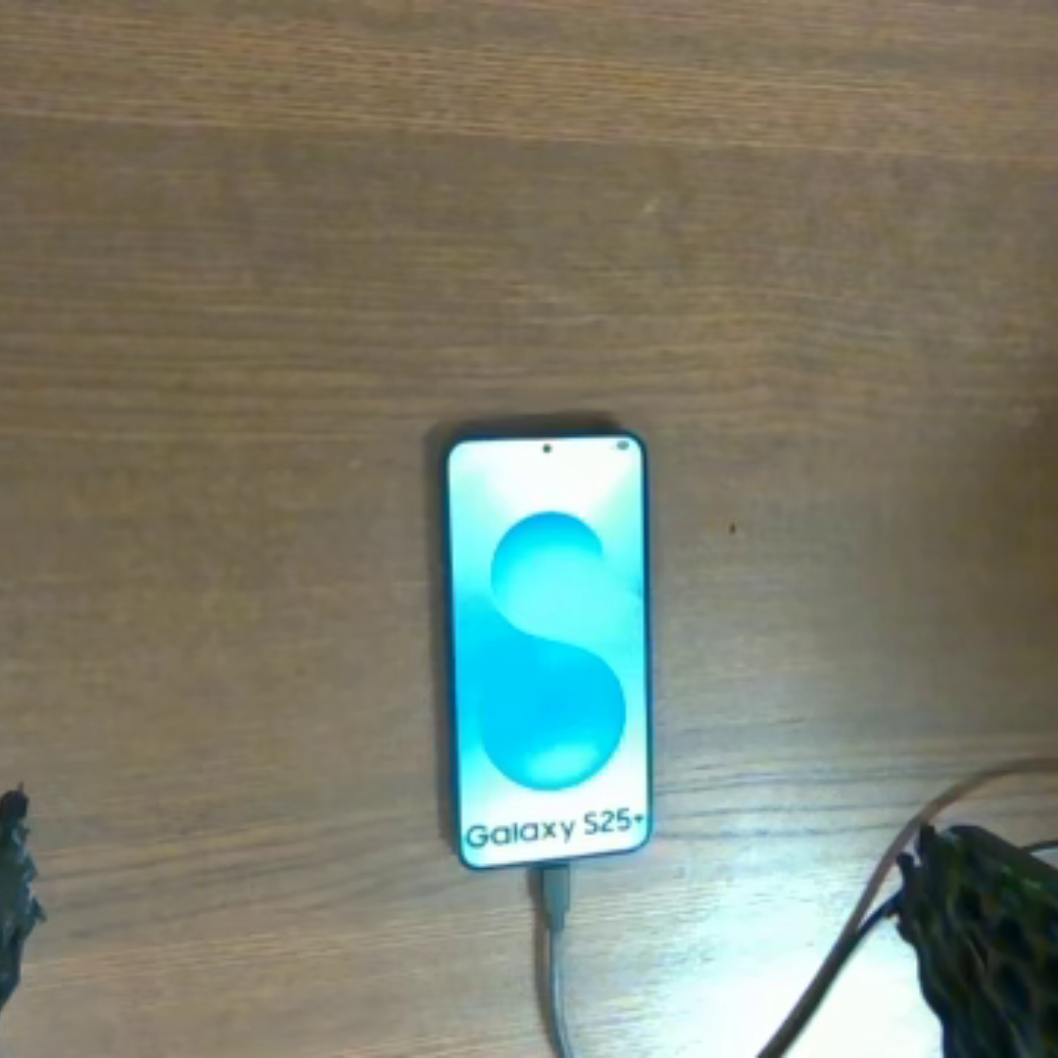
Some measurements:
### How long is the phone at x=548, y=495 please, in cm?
15.5

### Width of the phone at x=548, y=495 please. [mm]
72

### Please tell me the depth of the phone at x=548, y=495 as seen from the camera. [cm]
34.2

